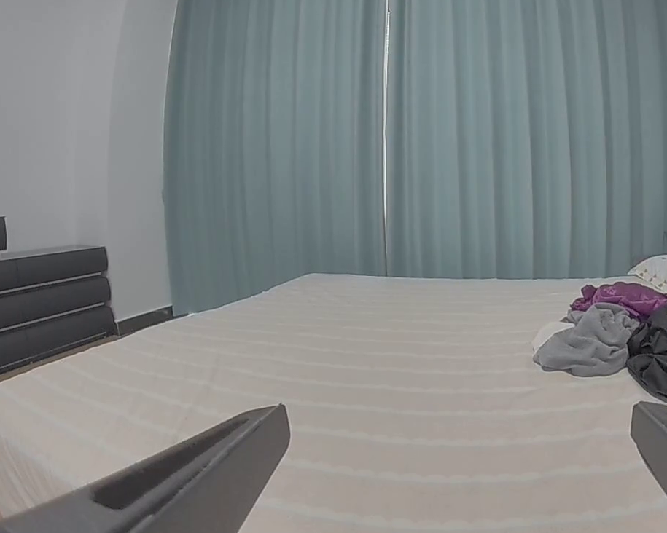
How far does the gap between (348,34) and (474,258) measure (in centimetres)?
146.8

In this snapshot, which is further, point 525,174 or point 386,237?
point 386,237

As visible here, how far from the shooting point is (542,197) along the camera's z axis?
1.663m

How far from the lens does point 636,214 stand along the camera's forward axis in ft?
4.905

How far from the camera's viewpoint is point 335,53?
2011 millimetres

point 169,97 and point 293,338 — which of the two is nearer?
point 293,338

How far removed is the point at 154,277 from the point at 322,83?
173.1cm

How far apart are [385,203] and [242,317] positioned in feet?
3.630

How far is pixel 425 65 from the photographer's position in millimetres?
1810

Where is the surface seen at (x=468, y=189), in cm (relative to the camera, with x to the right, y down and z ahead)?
(67.6, -39.3, 181.8)

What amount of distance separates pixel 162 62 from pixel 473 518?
306.0 centimetres

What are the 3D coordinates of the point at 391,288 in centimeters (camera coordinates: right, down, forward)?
(22.5, 9.0, 150.9)

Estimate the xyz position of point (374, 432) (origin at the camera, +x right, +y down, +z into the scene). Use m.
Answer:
(0.050, 0.245, 0.543)

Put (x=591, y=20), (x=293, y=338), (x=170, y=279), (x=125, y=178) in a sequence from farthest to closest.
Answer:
1. (x=170, y=279)
2. (x=125, y=178)
3. (x=591, y=20)
4. (x=293, y=338)

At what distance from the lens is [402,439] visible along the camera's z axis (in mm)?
517

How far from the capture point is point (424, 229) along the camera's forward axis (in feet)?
6.392

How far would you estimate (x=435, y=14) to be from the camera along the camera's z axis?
1742 millimetres

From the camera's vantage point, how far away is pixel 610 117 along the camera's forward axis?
4.773 ft

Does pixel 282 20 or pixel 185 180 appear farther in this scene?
pixel 185 180

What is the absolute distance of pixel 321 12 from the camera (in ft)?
6.614

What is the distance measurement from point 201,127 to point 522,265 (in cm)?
217.9

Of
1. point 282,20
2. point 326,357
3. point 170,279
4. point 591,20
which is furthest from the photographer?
point 170,279

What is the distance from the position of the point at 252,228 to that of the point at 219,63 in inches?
43.67
